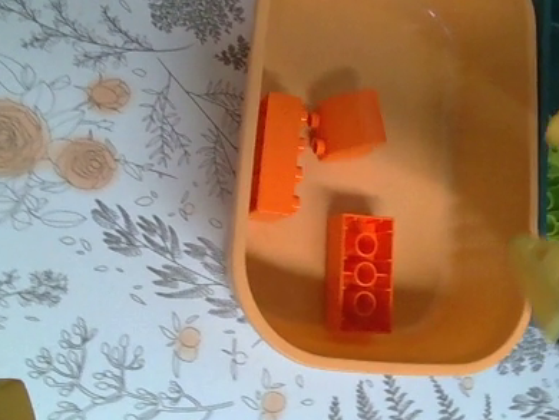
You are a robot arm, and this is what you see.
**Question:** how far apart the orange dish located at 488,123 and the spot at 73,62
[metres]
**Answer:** 0.239 m

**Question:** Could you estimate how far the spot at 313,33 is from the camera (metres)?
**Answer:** 0.338 m

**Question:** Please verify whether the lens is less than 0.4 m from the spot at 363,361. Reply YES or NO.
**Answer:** YES

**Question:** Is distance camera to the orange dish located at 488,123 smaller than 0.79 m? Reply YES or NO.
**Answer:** YES

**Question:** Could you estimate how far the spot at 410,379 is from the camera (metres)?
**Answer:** 0.331 m

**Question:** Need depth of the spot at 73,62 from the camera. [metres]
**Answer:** 0.294 m

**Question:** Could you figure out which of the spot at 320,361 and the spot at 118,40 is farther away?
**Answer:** the spot at 118,40

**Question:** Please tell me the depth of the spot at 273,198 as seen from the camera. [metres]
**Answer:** 0.282 m

